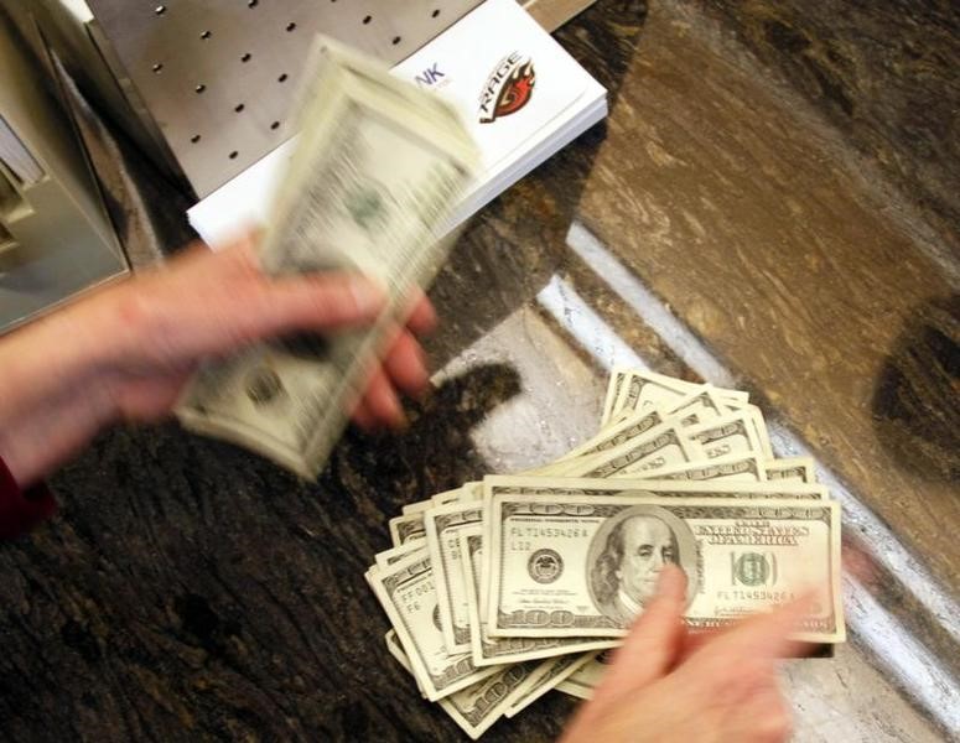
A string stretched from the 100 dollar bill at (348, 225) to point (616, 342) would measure 5.9 in.
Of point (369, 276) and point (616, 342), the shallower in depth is point (369, 276).
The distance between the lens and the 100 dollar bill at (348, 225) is 25.6 in.
